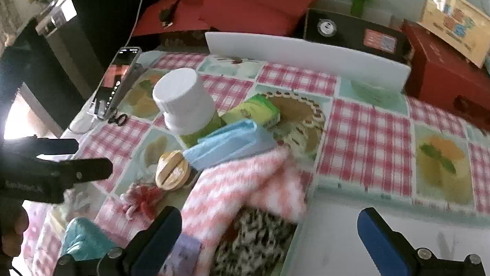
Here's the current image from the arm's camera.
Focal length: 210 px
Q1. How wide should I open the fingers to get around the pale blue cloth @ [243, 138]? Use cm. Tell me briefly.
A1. Roughly 3.2 cm.

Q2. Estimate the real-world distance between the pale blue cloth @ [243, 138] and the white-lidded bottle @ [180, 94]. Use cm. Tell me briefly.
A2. About 6.9 cm, straight-line.

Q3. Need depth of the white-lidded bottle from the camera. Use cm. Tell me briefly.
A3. Maybe 17.3 cm.

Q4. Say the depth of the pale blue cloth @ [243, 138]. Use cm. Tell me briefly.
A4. 18.3 cm or so.

